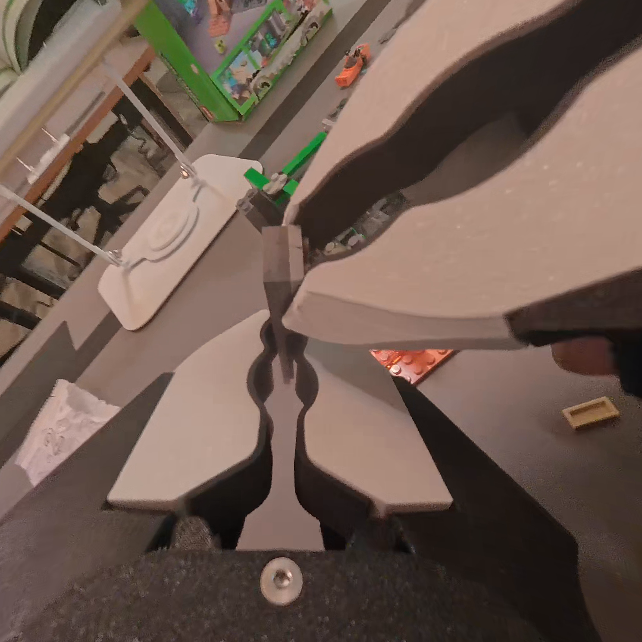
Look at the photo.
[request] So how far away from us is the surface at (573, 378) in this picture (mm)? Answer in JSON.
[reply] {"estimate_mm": 160}
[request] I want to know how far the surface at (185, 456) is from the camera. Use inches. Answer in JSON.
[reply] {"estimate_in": 2.6}
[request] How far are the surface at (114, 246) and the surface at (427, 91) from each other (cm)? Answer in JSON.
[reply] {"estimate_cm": 51.3}
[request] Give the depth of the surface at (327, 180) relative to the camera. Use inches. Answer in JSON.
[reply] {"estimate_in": 3.1}
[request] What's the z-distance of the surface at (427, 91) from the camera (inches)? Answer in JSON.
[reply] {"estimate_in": 2.7}
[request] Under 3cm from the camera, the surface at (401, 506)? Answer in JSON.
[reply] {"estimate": false}
